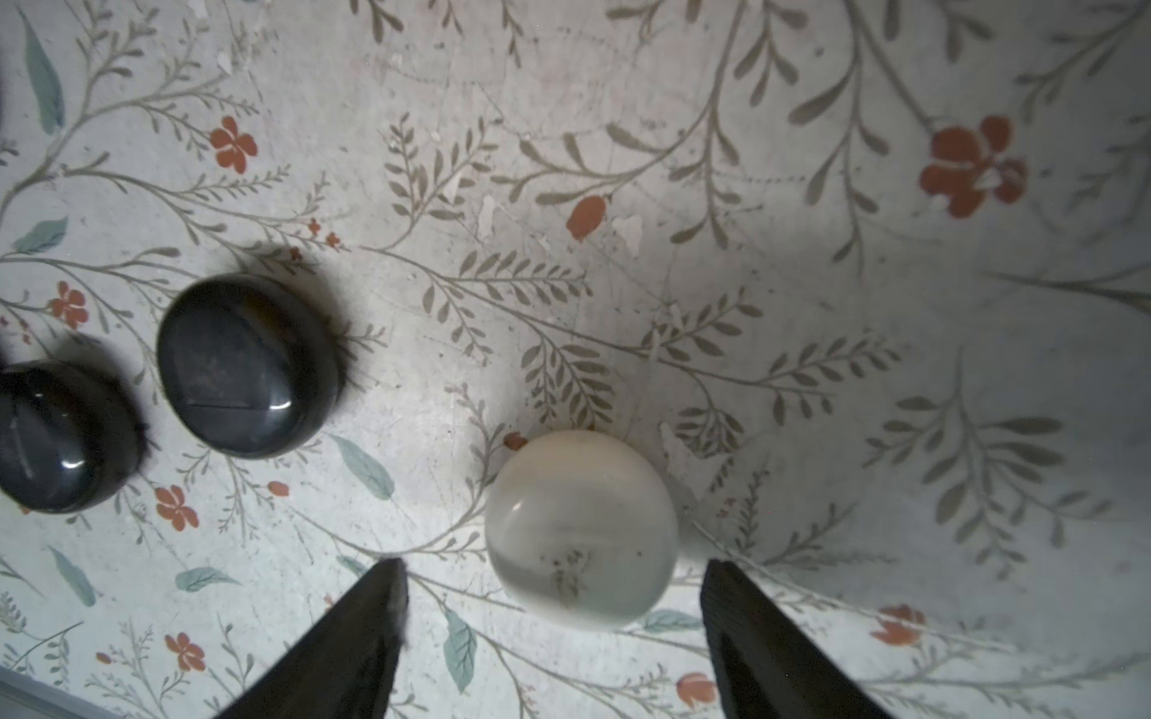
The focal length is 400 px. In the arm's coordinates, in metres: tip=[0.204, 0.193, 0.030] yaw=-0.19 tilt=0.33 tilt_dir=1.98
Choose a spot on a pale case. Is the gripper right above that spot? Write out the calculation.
Pale case: at (579, 528)
Going straight down, the gripper lands at: (562, 572)
Offset right in the picture ≈ 0.004 m
Offset up in the picture ≈ 0.012 m
Picture right, in the arm's axes = (cos(yaw), sin(yaw)) = (cos(-0.19), sin(-0.19)) = (0.982, -0.189)
Picture up, in the arm's axes = (-sin(yaw), cos(yaw)) = (0.189, 0.982)
Move = offset right · picture right + offset up · picture up = 0.004 · (0.982, -0.189) + 0.012 · (0.189, 0.982) = (0.006, 0.011) m
Goal = tip + move = (0.204, 0.193) + (0.006, 0.011) = (0.210, 0.204) m
Distance to move = √(0.006² + 0.011²) = 0.013 m
Lined up (within 0.02 m)? 0.013 < 0.02, so yes
